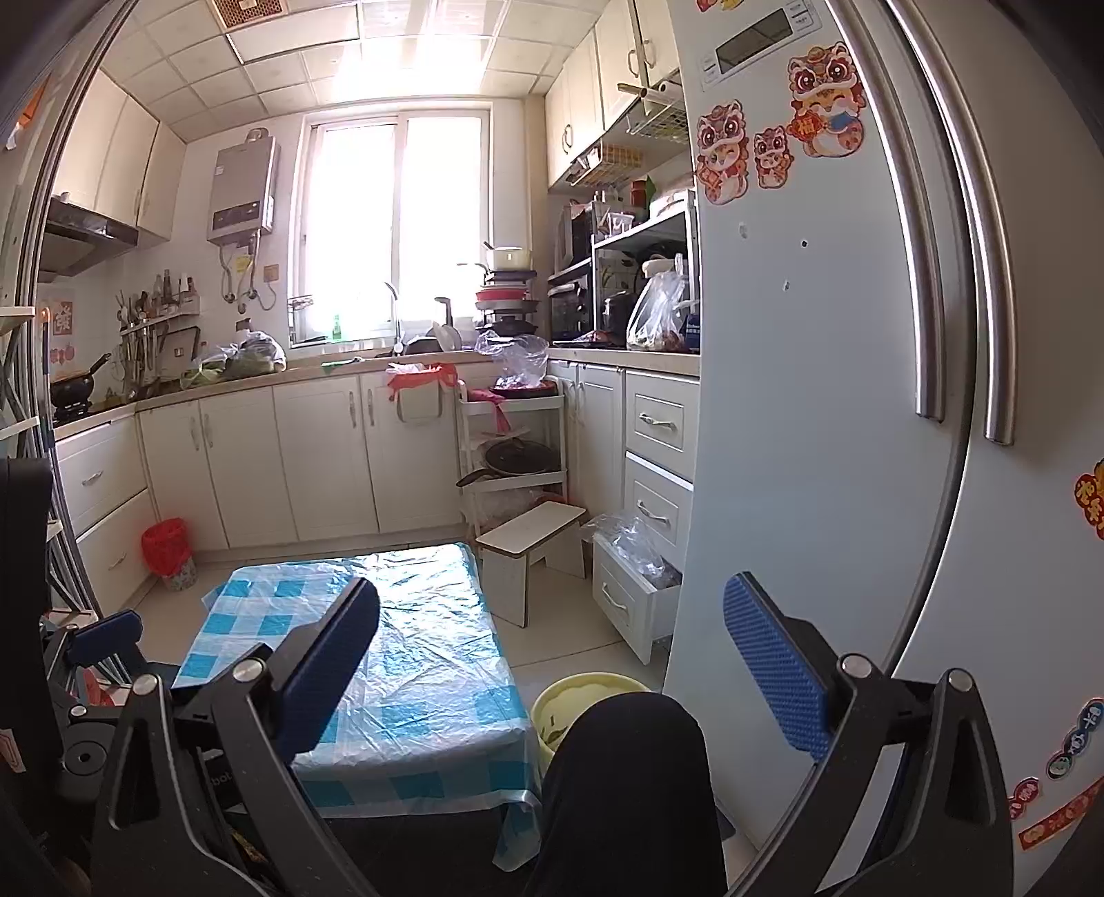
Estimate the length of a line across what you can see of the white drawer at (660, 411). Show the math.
Actual size ≈ 20.6 cm
Opposite edges: (659, 465), (662, 376)
Apparent size = √((662 - 659)² + (465 - 376)²) = 89 px
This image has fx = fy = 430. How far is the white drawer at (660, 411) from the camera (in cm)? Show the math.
Depth = focal length · actual size / apparent size = 430 · 20.6 / 89 = 99.5 cm
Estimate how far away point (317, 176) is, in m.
1.689
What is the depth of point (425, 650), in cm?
52.3
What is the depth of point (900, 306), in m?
0.256
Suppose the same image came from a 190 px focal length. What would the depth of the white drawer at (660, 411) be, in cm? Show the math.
Depth = focal length · actual size / apparent size = 190 · 20.6 / 89 = 44.0 cm
